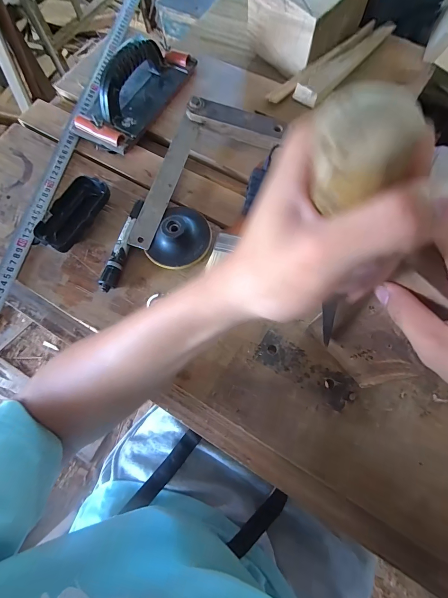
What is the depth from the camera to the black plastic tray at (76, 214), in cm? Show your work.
Edge pixels: (97, 179), (46, 246)
Actual size across the line of sight ~ 11.3 cm
Size in pixels = sqrt((97 - 46)**2 + (246 - 179)**2) = 84 px
Focal length ~ 300 px
Depth = focal length * actual size / size in pixels = 300 * 11.3 / 84 = 40.4 cm
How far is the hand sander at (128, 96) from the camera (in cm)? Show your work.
Edge pixels: (173, 51), (97, 145)
Actual size across the line of sight ~ 18.4 cm
Size in pixels = sqrt((173 - 97)**2 + (145 - 51)**2) = 121 px
Depth = focal length * actual size / size in pixels = 300 * 18.4 / 121 = 45.6 cm
